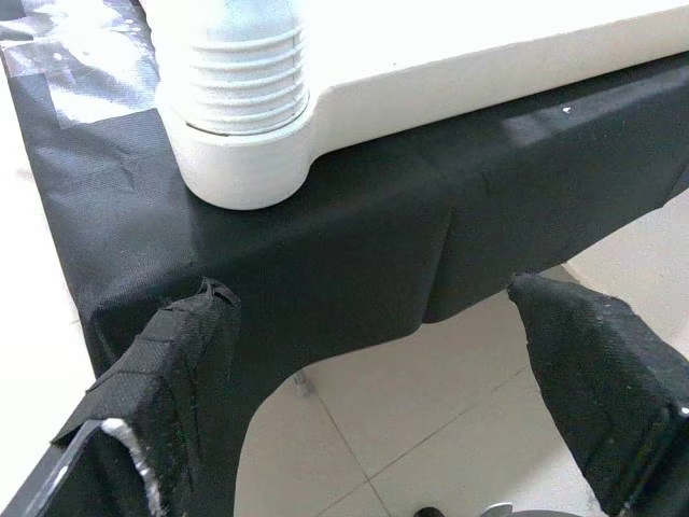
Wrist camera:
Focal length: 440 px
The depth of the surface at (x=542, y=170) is 26 centimetres.
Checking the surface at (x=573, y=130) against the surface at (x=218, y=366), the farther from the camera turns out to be the surface at (x=573, y=130).
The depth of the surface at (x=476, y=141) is 24 centimetres.
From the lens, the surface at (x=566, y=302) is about 8 centimetres away.
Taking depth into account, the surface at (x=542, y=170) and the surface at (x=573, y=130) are 3 centimetres apart.
